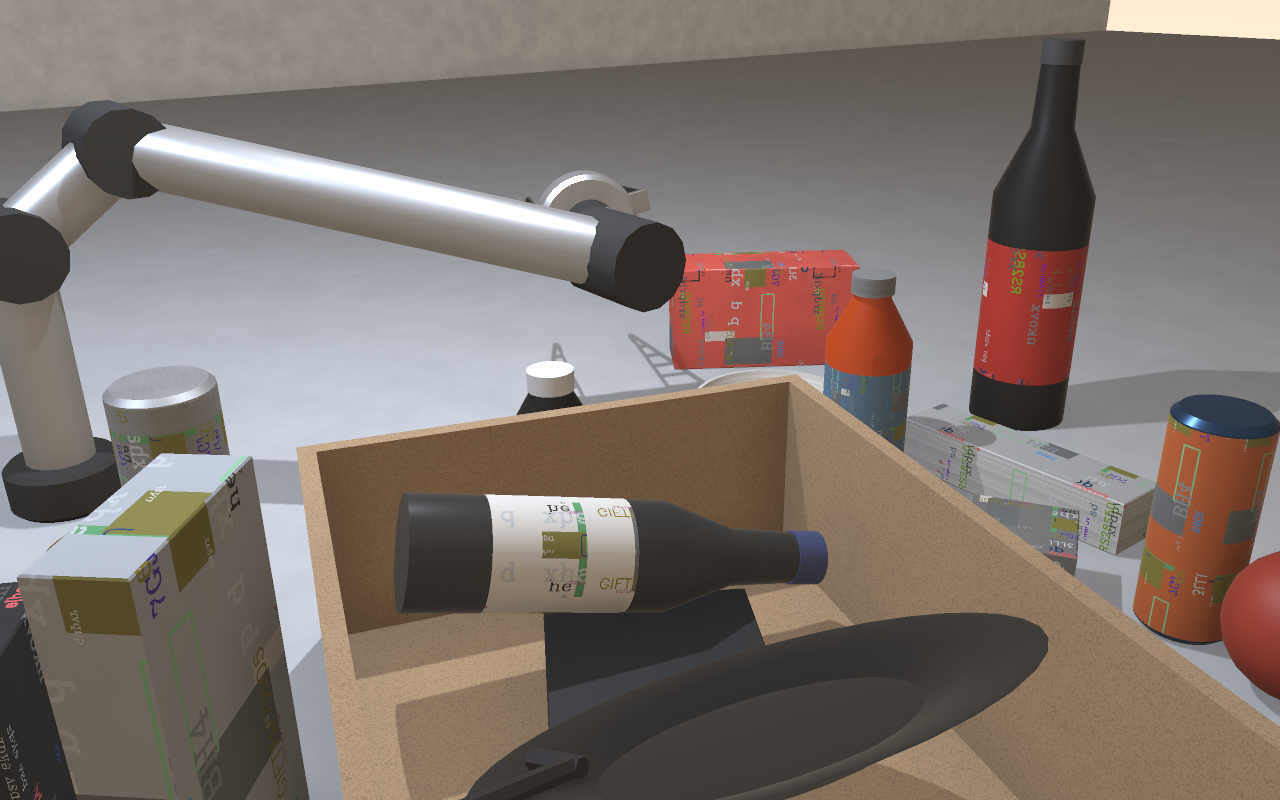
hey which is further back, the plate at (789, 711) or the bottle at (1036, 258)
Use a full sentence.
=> Of the plate at (789, 711) and the bottle at (1036, 258), the camera is farther from the bottle.
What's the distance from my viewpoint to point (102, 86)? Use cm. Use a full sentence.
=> Looking through the camera, point (102, 86) is about 298.2 centimetres away.
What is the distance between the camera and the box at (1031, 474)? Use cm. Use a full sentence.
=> In camera coordinates, the box at (1031, 474) has a depth of 73.0 centimetres.
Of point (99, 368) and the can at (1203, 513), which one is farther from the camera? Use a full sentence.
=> Of the can at (1203, 513) and point (99, 368), the one sitting further away is point (99, 368).
